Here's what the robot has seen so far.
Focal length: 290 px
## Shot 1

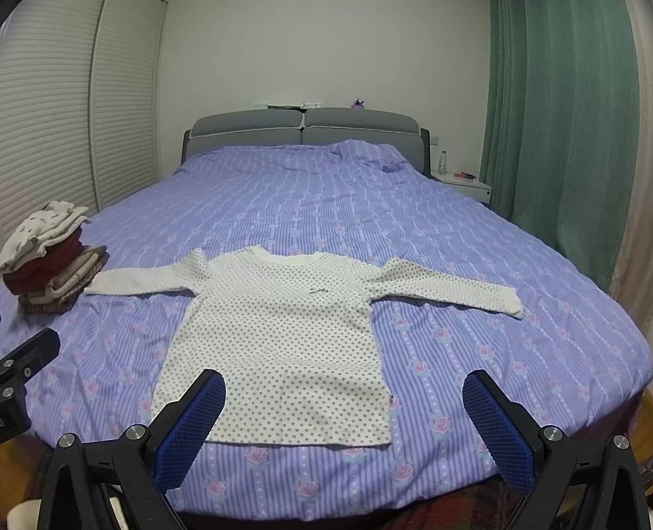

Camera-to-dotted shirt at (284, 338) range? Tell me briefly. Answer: Looks like 37.7 cm.
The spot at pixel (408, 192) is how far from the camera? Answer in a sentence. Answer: That's 101.2 cm.
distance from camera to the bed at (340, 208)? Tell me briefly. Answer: Maybe 81.6 cm.
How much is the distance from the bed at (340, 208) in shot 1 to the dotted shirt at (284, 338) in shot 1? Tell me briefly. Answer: Roughly 52.0 cm in a straight line.
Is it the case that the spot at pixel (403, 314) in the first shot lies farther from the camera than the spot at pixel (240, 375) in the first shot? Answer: Yep.
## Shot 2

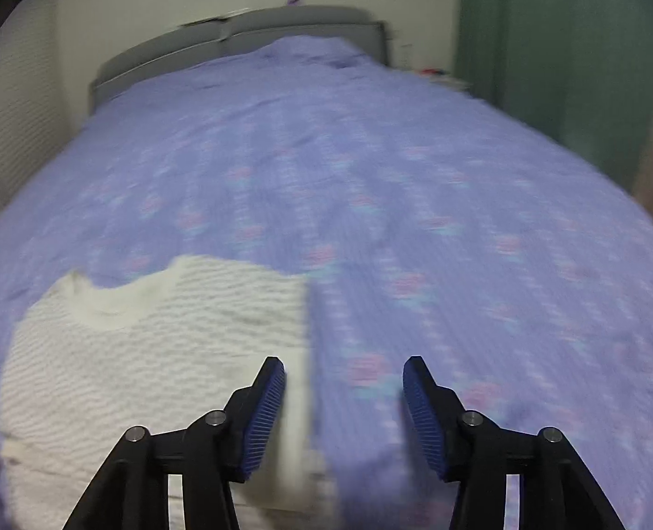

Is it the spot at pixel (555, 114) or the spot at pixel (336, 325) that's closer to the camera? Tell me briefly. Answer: Going with the spot at pixel (336, 325).
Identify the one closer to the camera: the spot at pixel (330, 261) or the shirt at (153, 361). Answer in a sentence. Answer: The shirt at (153, 361) sits closer.
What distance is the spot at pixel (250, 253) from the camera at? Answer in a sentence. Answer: The camera is 20.8 cm from the spot at pixel (250, 253).
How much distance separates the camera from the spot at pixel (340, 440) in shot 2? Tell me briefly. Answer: Roughly 12.3 cm from the viewpoint.
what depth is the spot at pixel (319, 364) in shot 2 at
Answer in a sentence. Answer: It's 15.1 cm away.
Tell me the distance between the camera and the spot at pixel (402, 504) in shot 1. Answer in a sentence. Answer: It's 21.7 cm away.
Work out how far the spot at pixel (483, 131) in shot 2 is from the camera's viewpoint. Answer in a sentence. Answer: The camera is 39.2 cm from the spot at pixel (483, 131) in shot 2.
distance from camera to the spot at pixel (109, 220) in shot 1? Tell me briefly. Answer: About 82.1 cm from the camera.
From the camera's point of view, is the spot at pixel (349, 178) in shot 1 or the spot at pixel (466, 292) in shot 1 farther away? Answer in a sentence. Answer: That's the spot at pixel (349, 178) in shot 1.
